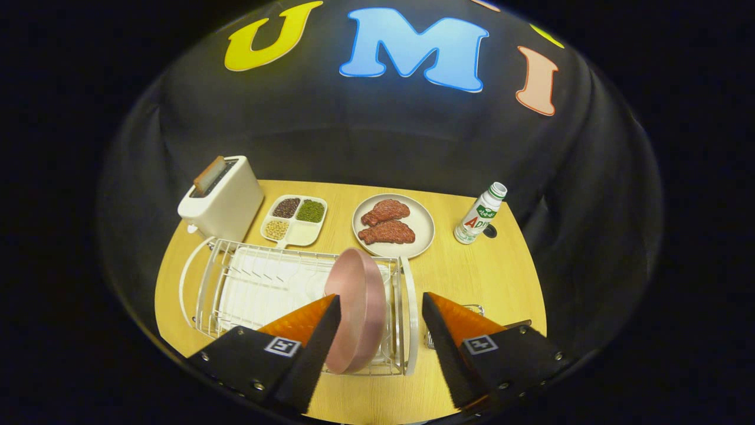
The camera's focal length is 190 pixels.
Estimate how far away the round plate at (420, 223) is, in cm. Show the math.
True size ≈ 20.0 cm
Edge pixels: (352, 222), (434, 228)
Apparent size = √((434 − 352)² + (228 − 222)²) = 82 px
Distance from the camera = focal length × true size ÷ apparent size = 190 × 20.0 ÷ 82 = 46.3 cm
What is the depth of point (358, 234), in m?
0.42
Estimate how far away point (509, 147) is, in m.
0.45
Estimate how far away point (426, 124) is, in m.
0.42
